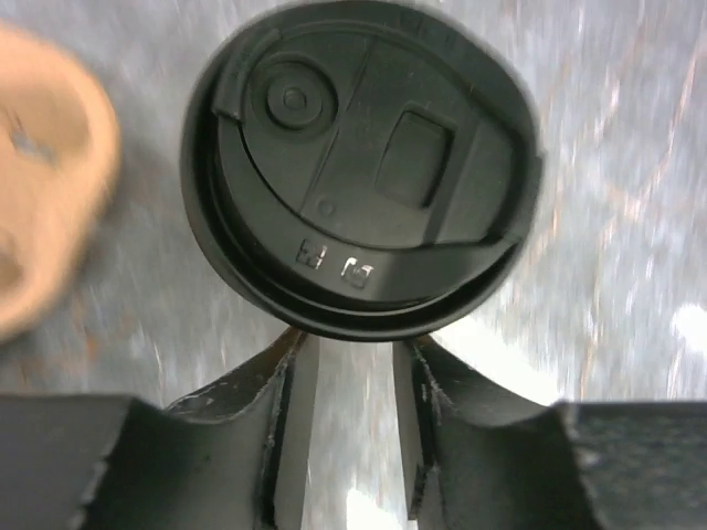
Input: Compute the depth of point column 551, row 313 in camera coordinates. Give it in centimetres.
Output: 21.0 centimetres
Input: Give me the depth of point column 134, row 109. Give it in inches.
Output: 7.6 inches
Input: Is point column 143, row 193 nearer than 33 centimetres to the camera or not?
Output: yes
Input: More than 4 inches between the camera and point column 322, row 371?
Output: yes
